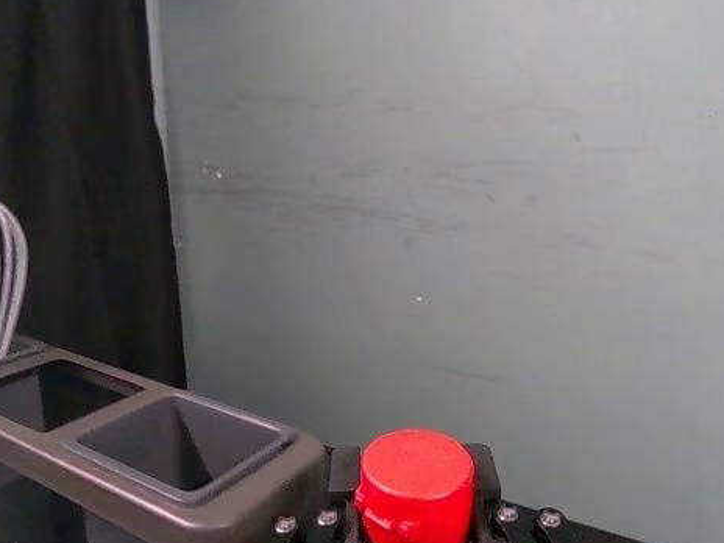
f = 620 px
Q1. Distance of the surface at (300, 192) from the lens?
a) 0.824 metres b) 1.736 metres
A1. a) 0.824 metres

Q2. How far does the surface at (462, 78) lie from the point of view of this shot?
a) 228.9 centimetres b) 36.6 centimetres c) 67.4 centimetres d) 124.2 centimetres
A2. c) 67.4 centimetres

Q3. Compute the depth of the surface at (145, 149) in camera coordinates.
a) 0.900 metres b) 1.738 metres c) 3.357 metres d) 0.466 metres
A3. a) 0.900 metres

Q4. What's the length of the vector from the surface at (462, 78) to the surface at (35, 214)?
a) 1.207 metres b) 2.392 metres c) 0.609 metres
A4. c) 0.609 metres

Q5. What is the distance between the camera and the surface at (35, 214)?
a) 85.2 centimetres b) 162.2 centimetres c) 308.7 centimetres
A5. a) 85.2 centimetres

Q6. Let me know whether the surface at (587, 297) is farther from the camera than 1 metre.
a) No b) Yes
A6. a) No

